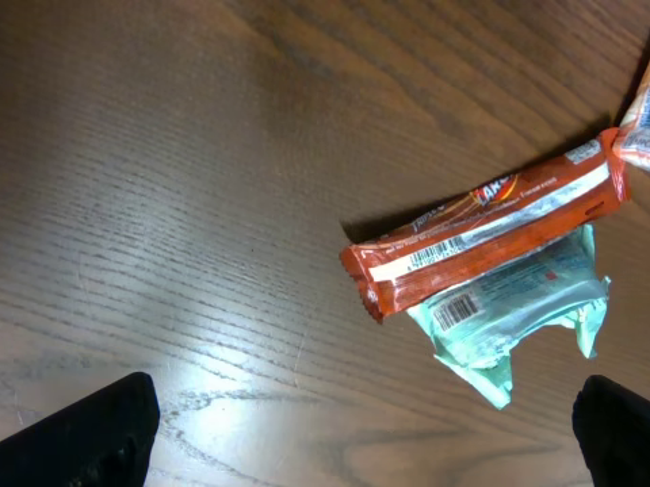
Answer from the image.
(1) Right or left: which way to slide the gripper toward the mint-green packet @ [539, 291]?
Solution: Right.
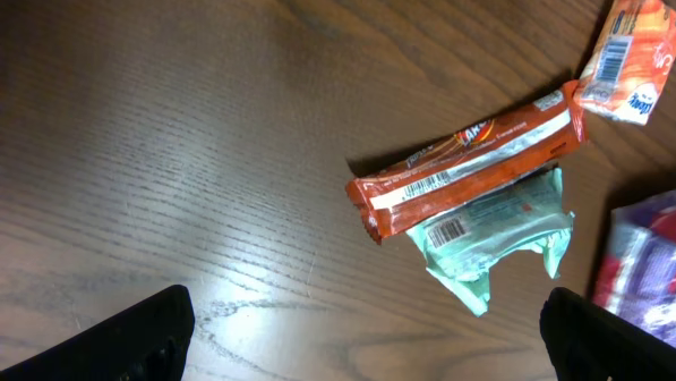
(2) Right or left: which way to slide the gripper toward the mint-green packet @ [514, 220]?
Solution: Right.
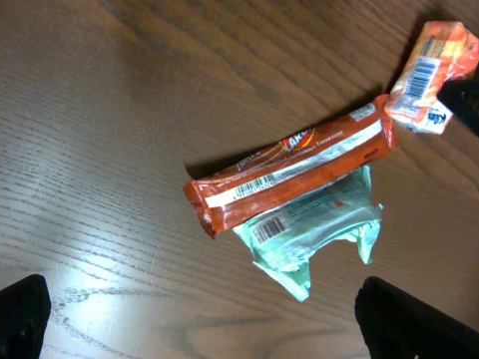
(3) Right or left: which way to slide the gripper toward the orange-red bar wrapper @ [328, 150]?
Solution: Right.
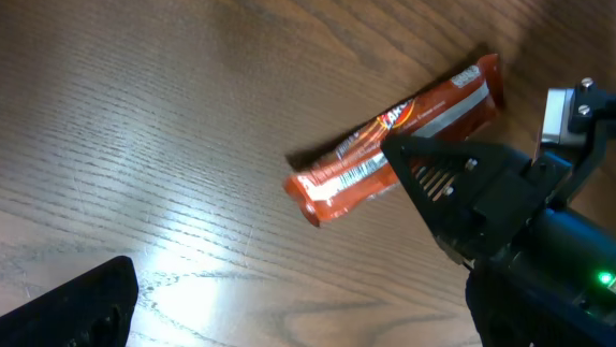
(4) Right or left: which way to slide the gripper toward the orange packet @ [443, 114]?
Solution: Right.
